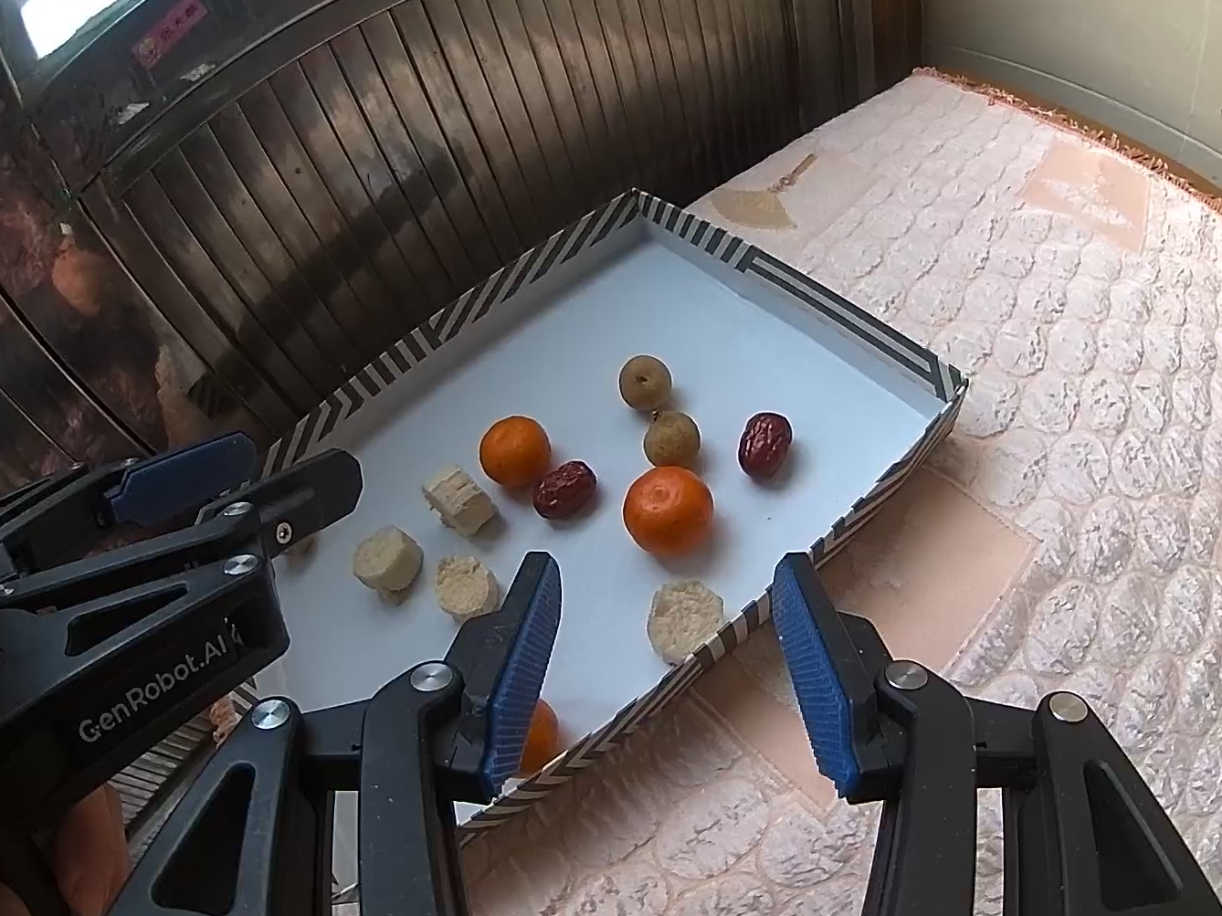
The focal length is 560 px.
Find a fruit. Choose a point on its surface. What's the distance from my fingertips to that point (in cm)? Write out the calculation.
Where the fingertips would meet: at (661, 580), depth ~ 12.9 cm
Fruit: at (670, 504), depth ~ 20.2 cm
Ahead = object depth - fingertip depth = 20.2 - 12.9 = 7.3 cm
Right of the fingertips ~ 0.4 cm
Down from the fingertips ~ -0.8 cm
Straight-line distance = sqrt(ahead**2 + right**2 + down**2) = sqrt(7.3**2 + 0.4**2 + (-0.8)**2) = 7.4 cm
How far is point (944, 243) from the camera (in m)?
0.296
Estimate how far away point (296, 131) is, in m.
0.254
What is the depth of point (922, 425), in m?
0.229
